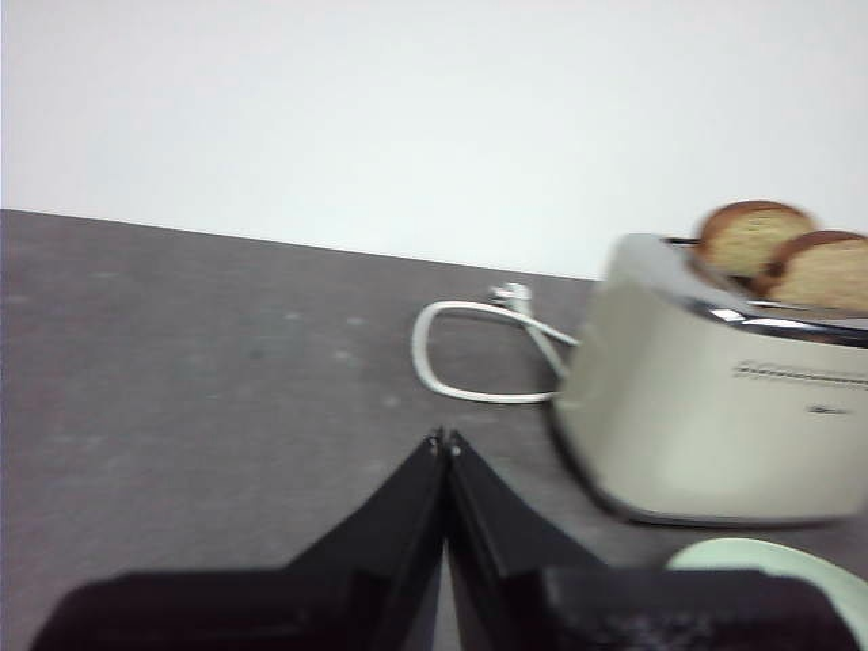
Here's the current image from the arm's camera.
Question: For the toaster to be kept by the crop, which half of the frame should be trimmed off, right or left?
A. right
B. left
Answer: B

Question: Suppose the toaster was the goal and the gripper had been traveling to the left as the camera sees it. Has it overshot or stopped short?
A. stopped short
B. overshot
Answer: B

